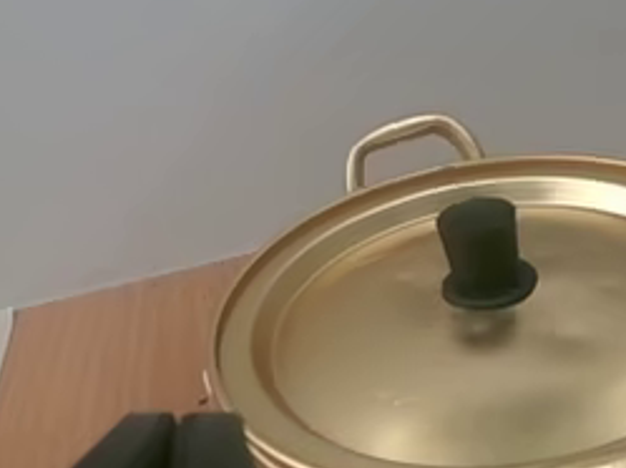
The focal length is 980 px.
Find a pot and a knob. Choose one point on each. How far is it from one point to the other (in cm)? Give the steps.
Pot: at (511, 366), depth ≈ 25.9 cm
Knob: at (488, 278), depth ≈ 28.0 cm
Offset in the image plane ≈ 2.2 cm
Depth offset = 28.0 - 25.9 = 2.1 cm
Straight-line distance = √(offset in the image plane² + depth offset²) = √(2.2² + 2.1²) = 3.0 cm
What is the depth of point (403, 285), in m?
0.306
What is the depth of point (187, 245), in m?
0.506
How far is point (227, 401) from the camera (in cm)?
27.4
